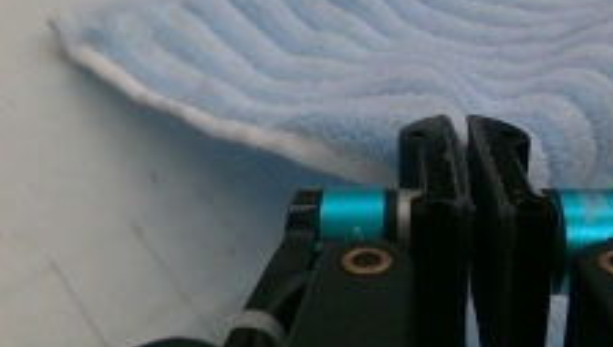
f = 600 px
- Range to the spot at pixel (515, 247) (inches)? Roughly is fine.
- It's about 3 in away.
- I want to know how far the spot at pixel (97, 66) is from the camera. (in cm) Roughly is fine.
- Estimated at 19 cm.
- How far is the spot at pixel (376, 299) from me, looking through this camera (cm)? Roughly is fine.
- The spot at pixel (376, 299) sits about 7 cm away.
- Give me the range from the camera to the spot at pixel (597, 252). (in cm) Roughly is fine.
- Somewhere near 7 cm.
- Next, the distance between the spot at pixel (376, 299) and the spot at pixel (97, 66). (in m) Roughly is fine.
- Around 0.15 m.
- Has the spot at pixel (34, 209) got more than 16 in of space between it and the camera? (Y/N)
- N
